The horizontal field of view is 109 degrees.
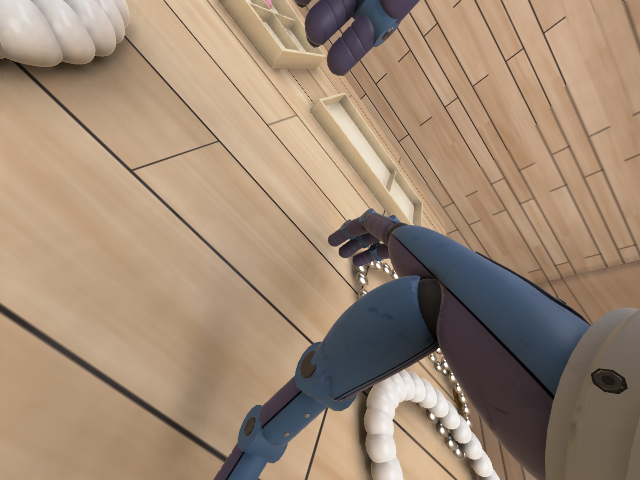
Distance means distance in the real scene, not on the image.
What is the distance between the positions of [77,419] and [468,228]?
1.312 meters

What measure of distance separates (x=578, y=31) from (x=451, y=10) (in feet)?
1.205

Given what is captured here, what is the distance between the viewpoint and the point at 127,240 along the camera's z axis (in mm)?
140

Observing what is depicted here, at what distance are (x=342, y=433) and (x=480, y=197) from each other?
1135 mm

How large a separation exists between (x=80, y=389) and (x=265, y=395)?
98mm

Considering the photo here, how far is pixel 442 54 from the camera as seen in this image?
31.70 inches

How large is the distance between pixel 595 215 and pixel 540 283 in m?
0.384

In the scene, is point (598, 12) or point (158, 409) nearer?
point (158, 409)

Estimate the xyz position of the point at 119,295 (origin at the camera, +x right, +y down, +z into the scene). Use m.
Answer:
(-0.111, 0.031, 0.127)

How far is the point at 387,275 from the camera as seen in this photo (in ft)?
1.152

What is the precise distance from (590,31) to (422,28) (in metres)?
0.469

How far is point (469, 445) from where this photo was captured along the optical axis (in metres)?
0.272

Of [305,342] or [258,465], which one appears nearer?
[258,465]

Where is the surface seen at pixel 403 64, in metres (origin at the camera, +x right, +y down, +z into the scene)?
(0.312, -0.657, 0.857)

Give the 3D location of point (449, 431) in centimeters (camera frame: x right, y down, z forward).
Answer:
(16.6, 24.6, 29.4)

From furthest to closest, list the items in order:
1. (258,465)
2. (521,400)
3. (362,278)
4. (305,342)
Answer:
(362,278) > (305,342) > (258,465) > (521,400)

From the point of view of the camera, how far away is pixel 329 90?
521mm

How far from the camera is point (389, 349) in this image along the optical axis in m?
0.079

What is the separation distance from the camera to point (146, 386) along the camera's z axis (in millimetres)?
120

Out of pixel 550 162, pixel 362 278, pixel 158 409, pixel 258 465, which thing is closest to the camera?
pixel 258 465

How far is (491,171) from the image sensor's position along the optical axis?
3.109ft

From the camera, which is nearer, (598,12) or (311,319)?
(311,319)

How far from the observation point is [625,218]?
2.890ft
